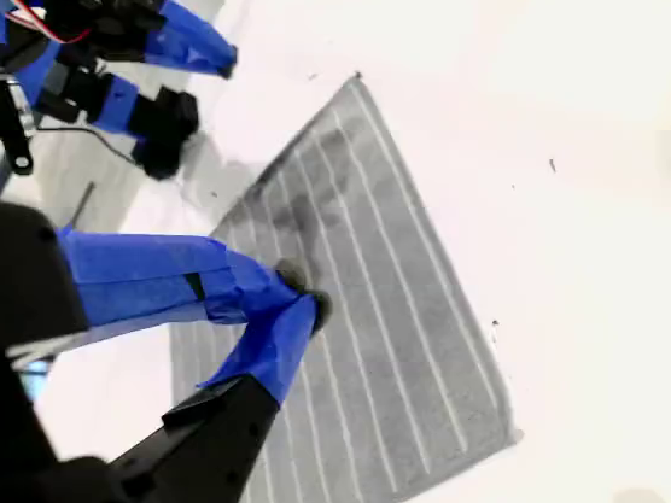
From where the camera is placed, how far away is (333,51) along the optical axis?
391 millimetres

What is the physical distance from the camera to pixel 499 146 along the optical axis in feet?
0.88

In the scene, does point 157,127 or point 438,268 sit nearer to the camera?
point 438,268

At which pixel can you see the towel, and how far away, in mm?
[367,356], 303 mm

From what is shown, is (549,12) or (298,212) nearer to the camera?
(549,12)

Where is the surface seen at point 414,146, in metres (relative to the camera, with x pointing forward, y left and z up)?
(0.310, -0.045, 0.060)

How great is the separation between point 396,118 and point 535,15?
9.1 centimetres

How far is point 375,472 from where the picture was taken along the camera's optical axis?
11.11 inches

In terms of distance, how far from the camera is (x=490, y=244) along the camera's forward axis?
0.855 ft

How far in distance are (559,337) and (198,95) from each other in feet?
1.39

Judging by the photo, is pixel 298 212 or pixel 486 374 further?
pixel 298 212

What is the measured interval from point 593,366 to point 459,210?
0.324ft

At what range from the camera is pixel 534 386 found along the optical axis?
0.762 ft

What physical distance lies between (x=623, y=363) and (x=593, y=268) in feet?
0.13

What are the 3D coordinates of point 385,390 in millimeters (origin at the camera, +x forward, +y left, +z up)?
(289, -27, -73)

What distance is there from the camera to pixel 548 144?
0.25 m

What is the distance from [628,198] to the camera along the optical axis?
0.22 m

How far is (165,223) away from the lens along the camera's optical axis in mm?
525
